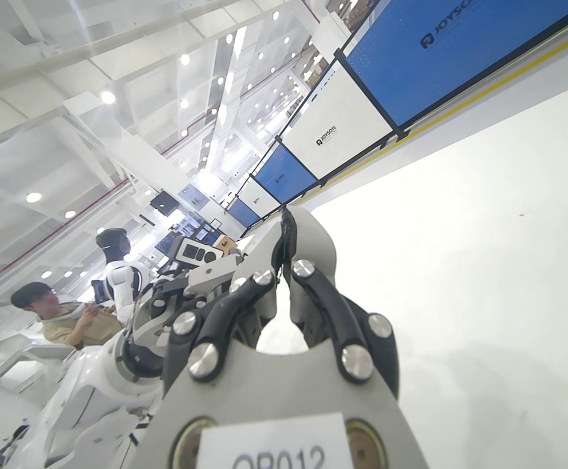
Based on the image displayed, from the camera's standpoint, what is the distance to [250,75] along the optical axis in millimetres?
7022

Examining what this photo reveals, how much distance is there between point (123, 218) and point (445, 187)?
8.231m

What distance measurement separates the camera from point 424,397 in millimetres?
170

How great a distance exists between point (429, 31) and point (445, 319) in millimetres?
2366

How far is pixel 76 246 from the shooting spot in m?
6.003

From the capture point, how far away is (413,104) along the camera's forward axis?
6.573 ft

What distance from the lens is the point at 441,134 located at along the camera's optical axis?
5.470 ft

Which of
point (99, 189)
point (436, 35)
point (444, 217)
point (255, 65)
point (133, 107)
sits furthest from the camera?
point (255, 65)

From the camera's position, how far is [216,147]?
726.0 centimetres

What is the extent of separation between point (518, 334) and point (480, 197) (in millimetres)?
176

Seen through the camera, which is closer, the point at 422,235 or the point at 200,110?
the point at 422,235

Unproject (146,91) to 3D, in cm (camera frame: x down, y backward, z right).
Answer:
(-349.1, -514.1, -367.3)

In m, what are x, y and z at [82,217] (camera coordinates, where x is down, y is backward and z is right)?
(-0.240, -5.654, -5.881)

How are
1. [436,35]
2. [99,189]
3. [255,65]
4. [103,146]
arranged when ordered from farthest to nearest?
[255,65]
[99,189]
[103,146]
[436,35]

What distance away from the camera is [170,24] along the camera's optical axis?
4.826 m

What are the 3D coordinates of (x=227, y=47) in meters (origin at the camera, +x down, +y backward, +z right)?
(-5.605, -6.227, -1.862)

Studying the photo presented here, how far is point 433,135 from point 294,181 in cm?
223.4

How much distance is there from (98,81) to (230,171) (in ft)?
13.151

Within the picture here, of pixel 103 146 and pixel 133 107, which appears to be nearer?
pixel 103 146

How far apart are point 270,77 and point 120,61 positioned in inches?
184.71

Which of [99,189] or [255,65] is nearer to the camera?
[99,189]

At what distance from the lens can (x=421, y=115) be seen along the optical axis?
2.042 meters

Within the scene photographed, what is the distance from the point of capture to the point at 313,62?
24.799 feet
